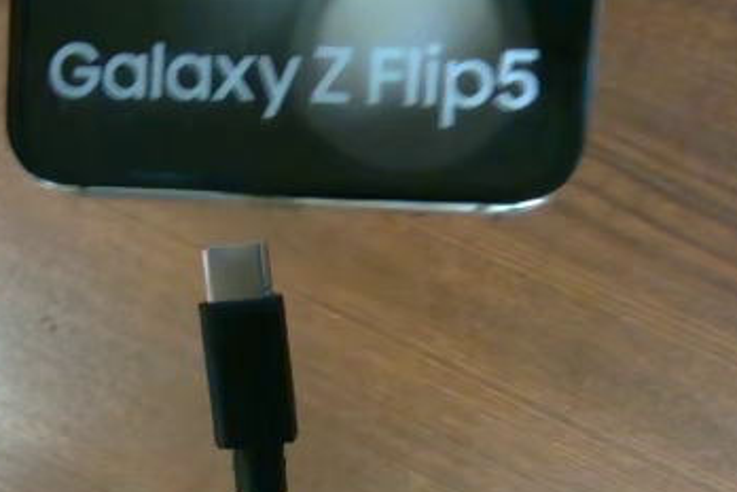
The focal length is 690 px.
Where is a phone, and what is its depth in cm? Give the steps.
Position in the image: (365, 81)
Edges: (9, 85), (589, 85)
Apparent span = 589 - 9 = 580 px
Physical span ~ 6.3 cm
Depth = focal length * physical span / apparent span = 690 * 6.3 / 580 = 7.5 cm
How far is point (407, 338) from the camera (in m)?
0.273
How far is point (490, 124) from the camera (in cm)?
7.4
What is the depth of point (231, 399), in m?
0.090
